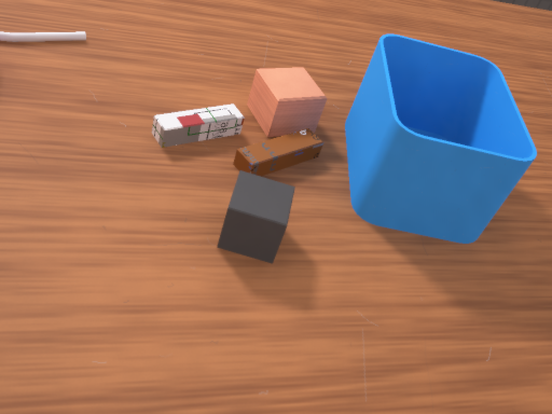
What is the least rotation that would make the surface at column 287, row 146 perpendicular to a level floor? 89 deg
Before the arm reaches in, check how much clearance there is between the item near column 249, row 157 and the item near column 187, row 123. 2.6 centimetres
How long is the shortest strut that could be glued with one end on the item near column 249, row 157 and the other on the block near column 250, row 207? 3.1 centimetres
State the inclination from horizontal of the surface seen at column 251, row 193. 0 deg
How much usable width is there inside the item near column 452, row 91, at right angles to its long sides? 9.1 centimetres
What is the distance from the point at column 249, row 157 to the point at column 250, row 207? 7.0 centimetres
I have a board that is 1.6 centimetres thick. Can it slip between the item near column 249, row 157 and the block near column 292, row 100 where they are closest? no
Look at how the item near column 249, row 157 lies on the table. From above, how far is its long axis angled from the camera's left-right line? 38 deg
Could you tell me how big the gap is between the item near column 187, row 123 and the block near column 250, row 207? 6.6 centimetres
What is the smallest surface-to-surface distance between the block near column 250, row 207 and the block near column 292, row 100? 8.4 centimetres
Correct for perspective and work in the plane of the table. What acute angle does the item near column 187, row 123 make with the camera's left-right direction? 32 deg
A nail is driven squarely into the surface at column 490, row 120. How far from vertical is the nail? 90 deg
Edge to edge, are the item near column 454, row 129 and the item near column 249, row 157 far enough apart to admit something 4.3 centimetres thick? no
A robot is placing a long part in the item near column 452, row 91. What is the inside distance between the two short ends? 12.2 centimetres
